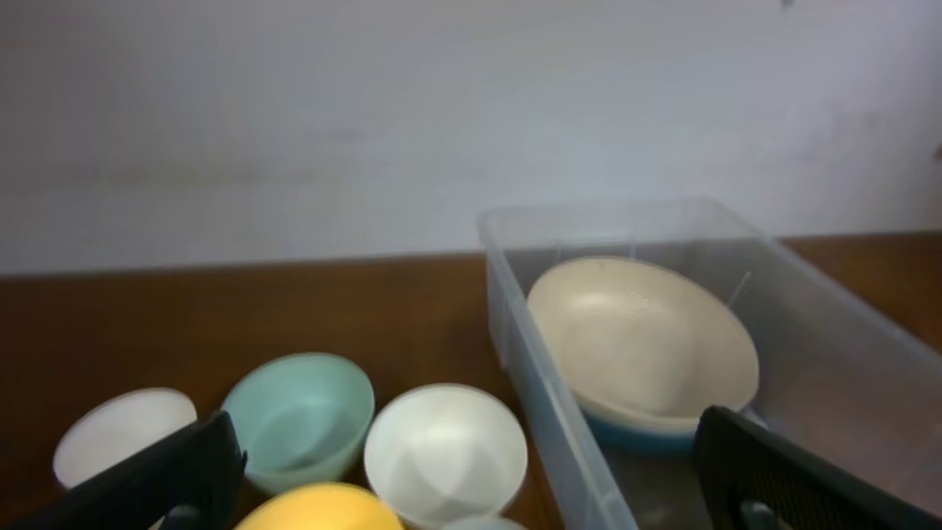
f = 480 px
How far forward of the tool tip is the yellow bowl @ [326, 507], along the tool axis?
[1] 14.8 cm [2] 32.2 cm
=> 1
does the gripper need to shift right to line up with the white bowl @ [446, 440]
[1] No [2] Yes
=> 1
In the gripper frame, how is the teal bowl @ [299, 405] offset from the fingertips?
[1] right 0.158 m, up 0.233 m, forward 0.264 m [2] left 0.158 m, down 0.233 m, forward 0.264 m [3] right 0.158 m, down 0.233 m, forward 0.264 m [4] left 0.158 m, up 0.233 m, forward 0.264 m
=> 2
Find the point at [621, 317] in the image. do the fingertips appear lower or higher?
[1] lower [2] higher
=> 1
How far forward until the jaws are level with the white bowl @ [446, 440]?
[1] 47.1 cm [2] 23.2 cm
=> 2
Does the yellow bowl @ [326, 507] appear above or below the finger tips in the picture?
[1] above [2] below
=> 2
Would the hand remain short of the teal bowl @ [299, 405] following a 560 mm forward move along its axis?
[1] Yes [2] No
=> 2
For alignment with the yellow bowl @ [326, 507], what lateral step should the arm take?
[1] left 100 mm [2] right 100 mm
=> 1
